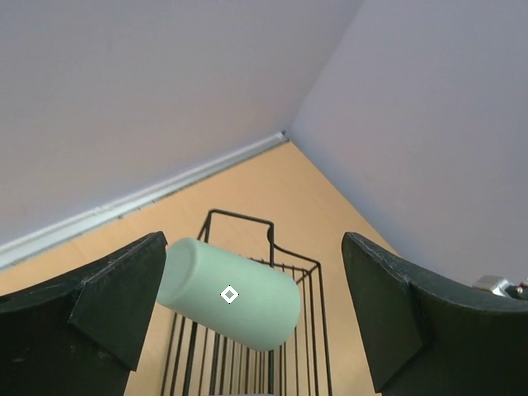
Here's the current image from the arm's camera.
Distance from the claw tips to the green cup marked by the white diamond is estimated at 0.151 m.
